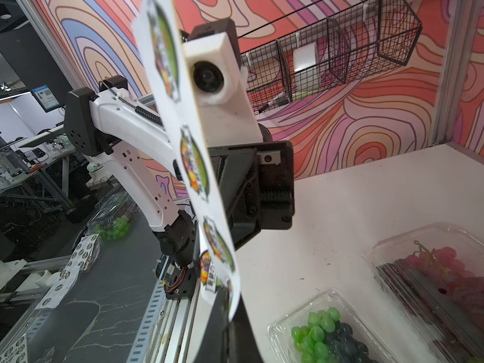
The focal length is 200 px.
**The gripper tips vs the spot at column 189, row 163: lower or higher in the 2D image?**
lower

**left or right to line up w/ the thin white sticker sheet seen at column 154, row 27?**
left

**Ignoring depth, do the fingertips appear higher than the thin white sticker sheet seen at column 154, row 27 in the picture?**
no

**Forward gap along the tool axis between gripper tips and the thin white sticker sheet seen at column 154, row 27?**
roughly 1.4 cm

